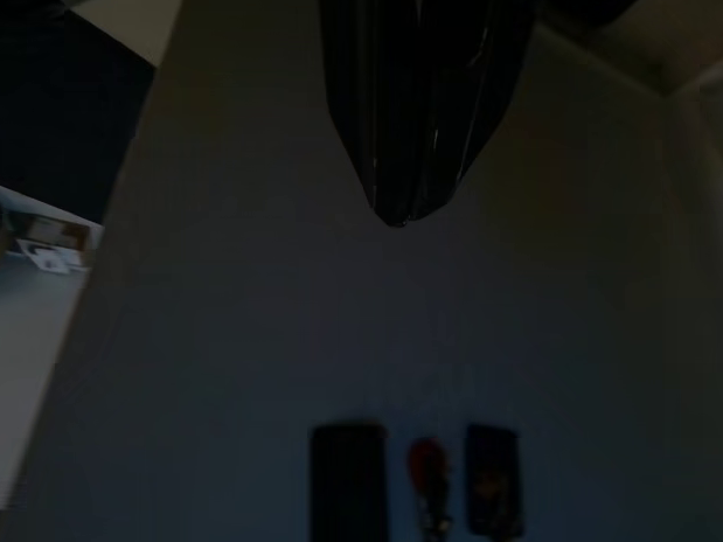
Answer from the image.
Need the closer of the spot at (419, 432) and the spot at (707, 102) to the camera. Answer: spot at (419, 432)
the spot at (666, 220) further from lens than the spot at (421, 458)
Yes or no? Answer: yes
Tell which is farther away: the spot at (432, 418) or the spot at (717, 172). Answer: spot at (717, 172)
